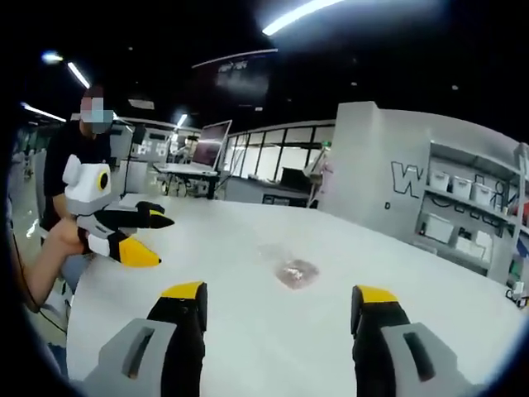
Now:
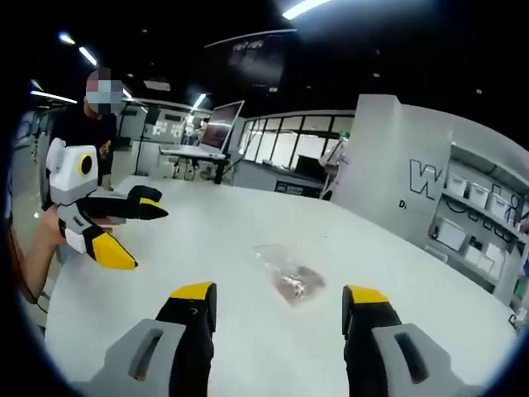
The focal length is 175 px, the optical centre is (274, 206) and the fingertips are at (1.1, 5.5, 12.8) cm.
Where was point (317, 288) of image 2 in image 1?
[315, 284]
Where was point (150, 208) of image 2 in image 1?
[158, 219]
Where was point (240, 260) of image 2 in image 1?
[239, 263]
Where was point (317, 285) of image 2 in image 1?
[315, 282]
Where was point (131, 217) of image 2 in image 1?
[142, 227]
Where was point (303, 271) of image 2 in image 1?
[300, 271]
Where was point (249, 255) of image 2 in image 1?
[246, 258]
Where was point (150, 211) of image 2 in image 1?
[159, 221]
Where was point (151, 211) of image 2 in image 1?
[160, 221]
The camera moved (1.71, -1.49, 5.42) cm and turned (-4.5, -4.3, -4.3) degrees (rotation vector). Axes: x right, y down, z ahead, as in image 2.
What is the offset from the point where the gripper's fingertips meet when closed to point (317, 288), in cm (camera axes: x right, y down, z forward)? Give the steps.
Same point in image 1: (315, 284)
Lens distortion: too large to triangulate
Estimated depth ~ 23.9 cm
Right of the camera ~ 6.6 cm
Down from the camera ~ 12.5 cm
From the fingertips = (right, down, depth) - fingertips = (6.6, 12.5, 23.9) - (1.1, 5.5, 12.8) = (5.5, 7.0, 11.1) cm
Would the fingertips close on that exact spot? no
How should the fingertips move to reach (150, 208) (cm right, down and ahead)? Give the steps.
Same point in image 1: (158, 219)
Lens distortion: too large to triangulate
Estimated depth ~ 20.5 cm
Right of the camera ~ -17.9 cm
Down from the camera ~ 0.4 cm
From the fingertips = (right, down, depth) - fingertips = (-17.9, 0.4, 20.5) - (1.1, 5.5, 12.8) = (-19.0, -5.1, 7.7) cm
Would the fingertips close on that exact spot? no
